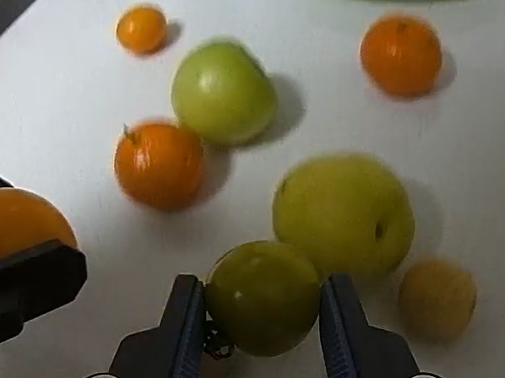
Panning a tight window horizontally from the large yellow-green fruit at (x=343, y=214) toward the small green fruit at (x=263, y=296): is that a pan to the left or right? left
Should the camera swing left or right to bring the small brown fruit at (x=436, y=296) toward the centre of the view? right
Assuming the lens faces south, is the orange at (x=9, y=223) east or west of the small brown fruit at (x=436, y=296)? east
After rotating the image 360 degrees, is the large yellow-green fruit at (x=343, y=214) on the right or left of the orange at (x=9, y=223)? right
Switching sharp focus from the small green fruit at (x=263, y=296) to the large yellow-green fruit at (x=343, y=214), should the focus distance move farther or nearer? farther
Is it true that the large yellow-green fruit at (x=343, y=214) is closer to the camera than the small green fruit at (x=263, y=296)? no
